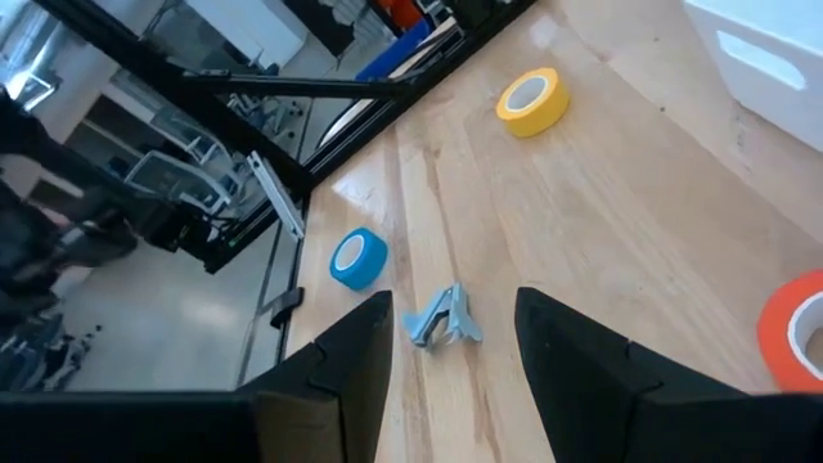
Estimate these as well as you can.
In the gripper's forward direction, the gap from the tips to the pale blue stapler remover measures 17.6 centimetres.
